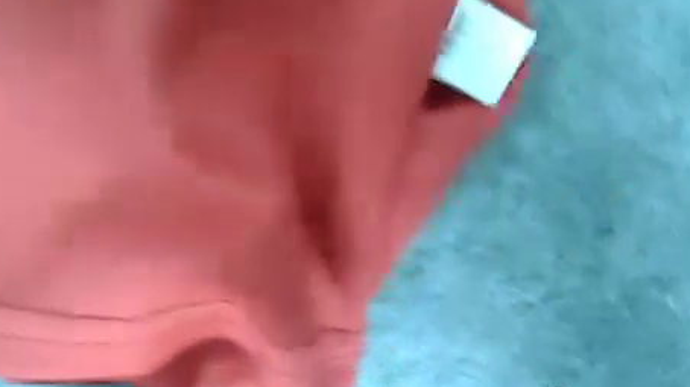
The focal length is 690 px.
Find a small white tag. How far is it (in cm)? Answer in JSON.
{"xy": [485, 50], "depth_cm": 12.6}
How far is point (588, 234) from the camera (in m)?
0.159
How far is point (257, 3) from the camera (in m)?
0.118
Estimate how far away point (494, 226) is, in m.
0.154
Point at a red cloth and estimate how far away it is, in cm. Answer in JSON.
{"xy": [207, 141], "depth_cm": 13.1}
